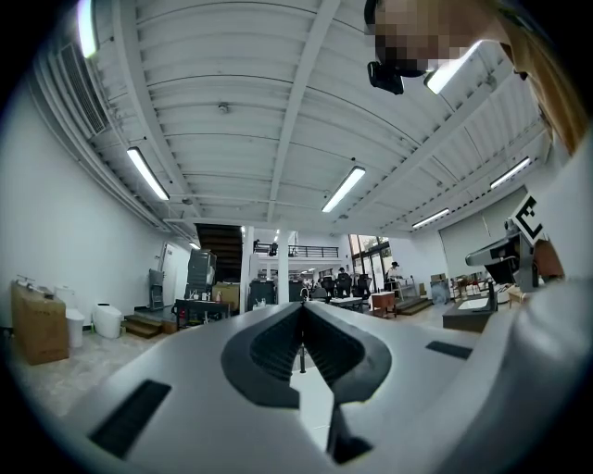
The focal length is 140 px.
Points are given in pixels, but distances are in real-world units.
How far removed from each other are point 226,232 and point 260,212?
47.10 inches

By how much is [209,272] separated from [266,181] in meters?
2.372

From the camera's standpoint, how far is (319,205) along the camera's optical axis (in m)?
2.977

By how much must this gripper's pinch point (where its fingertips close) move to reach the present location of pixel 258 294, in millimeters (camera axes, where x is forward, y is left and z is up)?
(2772, 909, -1275)

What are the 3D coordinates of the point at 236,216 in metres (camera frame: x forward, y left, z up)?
(3.183, 1.517, 0.449)

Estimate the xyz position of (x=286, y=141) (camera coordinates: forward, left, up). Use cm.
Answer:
(143.1, 15.1, 107.9)

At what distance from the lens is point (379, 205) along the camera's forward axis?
9.967 feet

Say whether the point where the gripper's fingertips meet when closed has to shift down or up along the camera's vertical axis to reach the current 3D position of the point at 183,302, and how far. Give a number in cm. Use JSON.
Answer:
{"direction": "down", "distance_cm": 109.9}

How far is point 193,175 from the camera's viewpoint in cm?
186.9

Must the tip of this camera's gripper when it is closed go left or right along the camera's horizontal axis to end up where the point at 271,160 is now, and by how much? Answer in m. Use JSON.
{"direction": "left", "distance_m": 0.416}

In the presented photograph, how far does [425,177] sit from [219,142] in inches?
137.35

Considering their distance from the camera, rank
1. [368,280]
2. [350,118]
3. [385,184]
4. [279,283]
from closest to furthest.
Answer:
[350,118], [385,184], [279,283], [368,280]

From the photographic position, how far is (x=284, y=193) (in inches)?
100.16

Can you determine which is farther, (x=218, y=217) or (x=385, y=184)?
(x=218, y=217)

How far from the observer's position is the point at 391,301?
10.594ft

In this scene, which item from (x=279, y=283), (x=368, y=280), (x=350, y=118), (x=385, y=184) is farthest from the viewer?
(x=368, y=280)

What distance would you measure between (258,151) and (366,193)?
7.015ft

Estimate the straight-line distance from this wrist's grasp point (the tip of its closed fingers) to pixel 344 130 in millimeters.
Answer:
1915

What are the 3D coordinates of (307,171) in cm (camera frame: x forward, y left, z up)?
(207.3, -11.4, 98.7)

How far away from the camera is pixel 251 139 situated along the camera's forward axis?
147.8 cm

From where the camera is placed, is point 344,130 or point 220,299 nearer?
point 344,130

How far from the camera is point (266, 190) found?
7.960 feet

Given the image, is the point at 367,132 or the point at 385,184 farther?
the point at 385,184

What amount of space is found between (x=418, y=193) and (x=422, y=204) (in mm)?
684

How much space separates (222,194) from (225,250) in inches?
76.93

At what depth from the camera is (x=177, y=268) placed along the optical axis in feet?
12.661

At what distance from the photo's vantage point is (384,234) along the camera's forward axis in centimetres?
429.5
